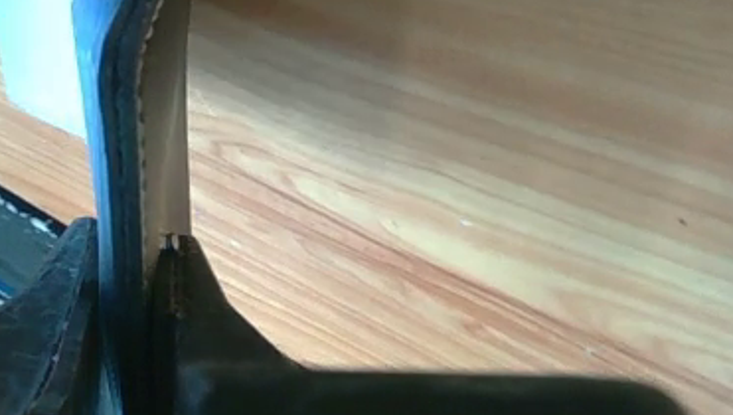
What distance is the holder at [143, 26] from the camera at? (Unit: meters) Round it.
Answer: Approximately 0.09 meters.
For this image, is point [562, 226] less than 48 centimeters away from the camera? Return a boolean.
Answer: True
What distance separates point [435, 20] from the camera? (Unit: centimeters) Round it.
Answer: Approximately 18 centimeters.
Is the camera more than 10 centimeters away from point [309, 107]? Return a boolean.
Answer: True
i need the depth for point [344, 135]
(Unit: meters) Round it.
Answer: Approximately 0.21 meters.
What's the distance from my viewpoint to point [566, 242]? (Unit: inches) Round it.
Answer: Approximately 8 inches.
